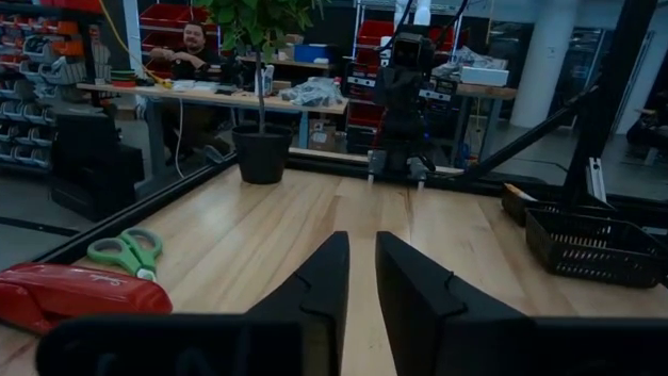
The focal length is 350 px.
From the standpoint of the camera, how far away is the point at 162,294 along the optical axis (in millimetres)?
282

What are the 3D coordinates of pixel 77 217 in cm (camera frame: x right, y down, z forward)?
(-163.6, 19.0, 218.1)

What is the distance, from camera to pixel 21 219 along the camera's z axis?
2.11 m

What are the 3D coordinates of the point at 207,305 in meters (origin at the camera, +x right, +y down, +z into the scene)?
(-0.129, 0.119, 0.348)

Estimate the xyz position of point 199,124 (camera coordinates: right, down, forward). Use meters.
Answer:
(-1.165, -0.555, 2.993)

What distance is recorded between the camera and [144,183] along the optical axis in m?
2.65

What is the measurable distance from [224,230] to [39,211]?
2468 mm

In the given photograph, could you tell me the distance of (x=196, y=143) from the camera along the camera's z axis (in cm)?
310.7

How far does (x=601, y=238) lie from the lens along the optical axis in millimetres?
528

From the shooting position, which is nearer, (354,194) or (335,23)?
(354,194)

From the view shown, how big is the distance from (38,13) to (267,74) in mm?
1522

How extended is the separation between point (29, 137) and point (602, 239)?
3323 mm

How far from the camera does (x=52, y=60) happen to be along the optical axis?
7.461ft

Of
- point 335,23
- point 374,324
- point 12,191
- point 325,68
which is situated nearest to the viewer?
point 374,324

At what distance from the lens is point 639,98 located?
170.18 inches

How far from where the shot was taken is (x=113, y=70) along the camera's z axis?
2430 mm

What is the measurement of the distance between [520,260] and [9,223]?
2.71 m

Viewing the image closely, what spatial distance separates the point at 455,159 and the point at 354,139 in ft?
3.67

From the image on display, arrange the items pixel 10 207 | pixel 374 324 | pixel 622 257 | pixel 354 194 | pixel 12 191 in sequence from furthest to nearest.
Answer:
pixel 12 191, pixel 10 207, pixel 354 194, pixel 622 257, pixel 374 324

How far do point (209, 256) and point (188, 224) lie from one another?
97 millimetres

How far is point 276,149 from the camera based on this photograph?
0.66 meters

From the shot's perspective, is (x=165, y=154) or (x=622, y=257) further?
(x=165, y=154)

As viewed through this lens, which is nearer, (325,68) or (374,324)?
(374,324)
